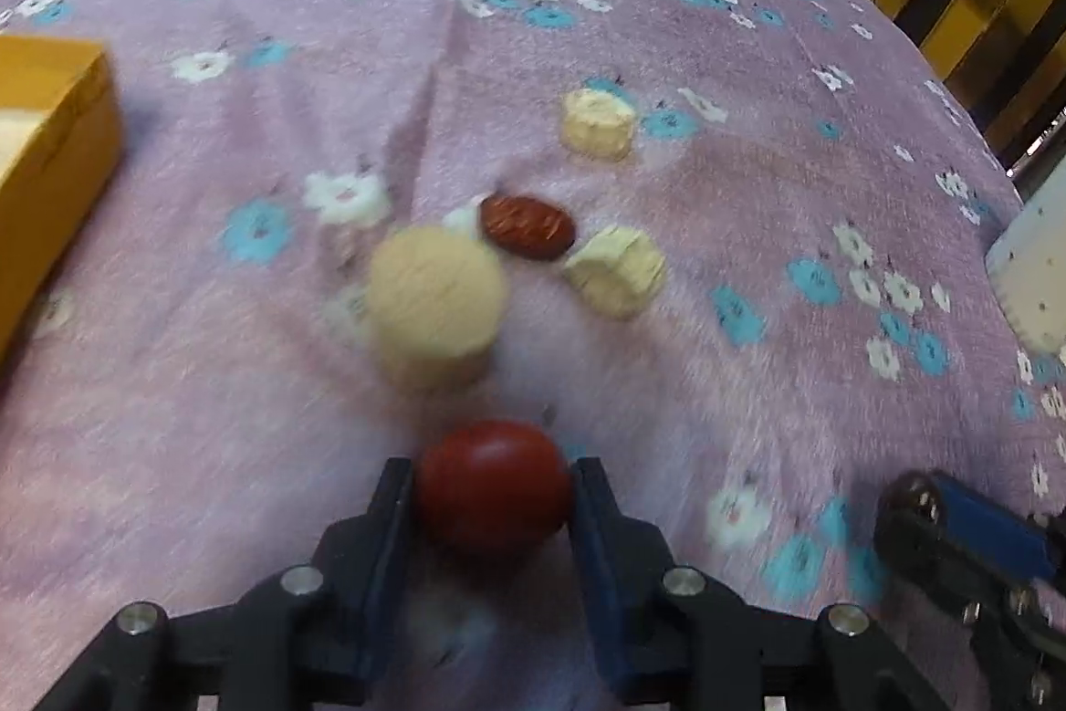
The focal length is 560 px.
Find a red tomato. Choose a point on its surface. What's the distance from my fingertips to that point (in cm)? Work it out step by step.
Where the fingertips would meet: pixel (487, 474), depth: about 13.1 cm
Red tomato: pixel (496, 492), depth: about 10.4 cm
Ahead = object depth - fingertip depth = 10.4 - 13.1 = -2.7 cm
Right of the fingertips: about 0.2 cm
Down from the fingertips: about -0.4 cm
Distance = sqrt(ahead^2 + right^2 + down^2) = sqrt((-2.7)^2 + 0.2^2 + (-0.4)^2) = 2.7 cm
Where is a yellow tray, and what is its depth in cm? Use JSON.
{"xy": [39, 126], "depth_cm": 10.9}
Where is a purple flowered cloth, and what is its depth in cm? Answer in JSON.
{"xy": [349, 43], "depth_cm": 20.5}
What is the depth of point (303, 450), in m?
0.126
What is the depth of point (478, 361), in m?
0.129
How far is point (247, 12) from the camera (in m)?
0.211
